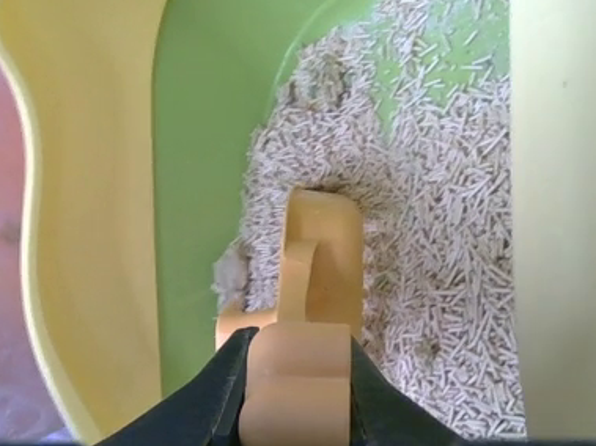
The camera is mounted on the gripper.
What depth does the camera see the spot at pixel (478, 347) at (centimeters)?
21.8 cm, roughly.

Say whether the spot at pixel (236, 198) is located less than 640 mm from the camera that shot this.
Yes.

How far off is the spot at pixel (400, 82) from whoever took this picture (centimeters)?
About 26.3 cm from the camera.

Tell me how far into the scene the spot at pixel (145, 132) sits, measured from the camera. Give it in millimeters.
It's 249 mm away.

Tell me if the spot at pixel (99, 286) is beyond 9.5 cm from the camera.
Yes.

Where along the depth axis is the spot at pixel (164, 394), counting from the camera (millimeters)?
Approximately 261 mm.

